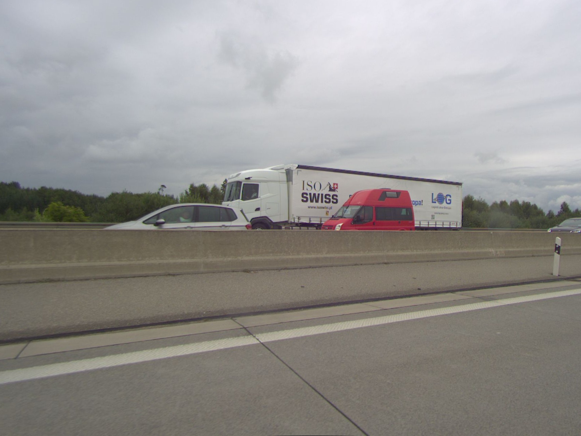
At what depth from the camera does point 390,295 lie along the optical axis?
7.07 meters

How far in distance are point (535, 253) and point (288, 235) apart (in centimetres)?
1022

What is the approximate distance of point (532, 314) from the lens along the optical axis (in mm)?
5605

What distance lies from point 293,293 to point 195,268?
7.29 ft

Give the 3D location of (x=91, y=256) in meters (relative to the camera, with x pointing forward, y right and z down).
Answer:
(6.89, -3.67, 0.68)

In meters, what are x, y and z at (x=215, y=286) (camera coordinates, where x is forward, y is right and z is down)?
(6.80, -1.40, 1.22)

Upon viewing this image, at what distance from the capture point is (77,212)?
28.1 meters

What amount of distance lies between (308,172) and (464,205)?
1303 centimetres

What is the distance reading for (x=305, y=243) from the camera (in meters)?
8.86

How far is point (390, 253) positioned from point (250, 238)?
4.16m

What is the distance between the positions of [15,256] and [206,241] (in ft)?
10.5

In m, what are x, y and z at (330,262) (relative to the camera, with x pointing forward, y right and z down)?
(9.07, 1.05, 1.09)

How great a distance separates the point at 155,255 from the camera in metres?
7.34

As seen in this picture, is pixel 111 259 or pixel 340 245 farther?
pixel 340 245

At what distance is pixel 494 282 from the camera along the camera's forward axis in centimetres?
866

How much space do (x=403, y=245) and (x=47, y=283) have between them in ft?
27.6

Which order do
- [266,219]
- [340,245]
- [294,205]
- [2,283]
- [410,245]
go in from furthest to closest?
[294,205] → [266,219] → [410,245] → [340,245] → [2,283]

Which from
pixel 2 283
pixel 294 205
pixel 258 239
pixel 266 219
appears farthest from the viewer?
pixel 294 205

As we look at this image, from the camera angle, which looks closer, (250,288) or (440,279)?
(250,288)

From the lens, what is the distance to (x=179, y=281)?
22.7ft

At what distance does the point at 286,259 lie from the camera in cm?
852

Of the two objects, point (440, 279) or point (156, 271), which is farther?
point (440, 279)

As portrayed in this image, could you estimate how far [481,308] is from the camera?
5988 millimetres
